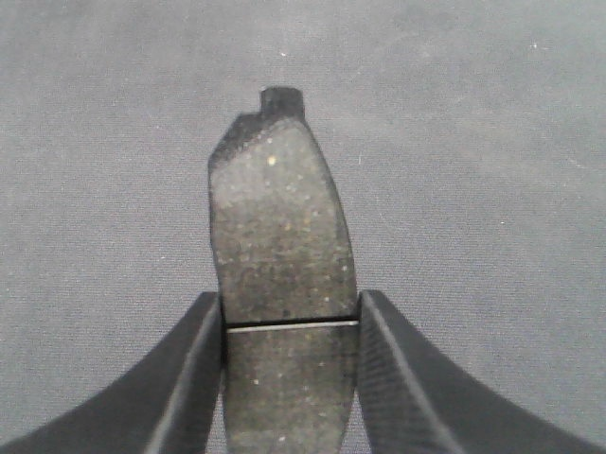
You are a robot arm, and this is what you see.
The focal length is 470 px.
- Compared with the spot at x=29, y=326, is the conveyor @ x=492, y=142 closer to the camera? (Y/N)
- N
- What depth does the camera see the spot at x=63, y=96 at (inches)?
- 18.7 inches.
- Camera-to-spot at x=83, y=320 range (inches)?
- Around 13.3 inches.
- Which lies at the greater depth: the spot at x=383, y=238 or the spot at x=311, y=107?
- The more distant is the spot at x=311, y=107.
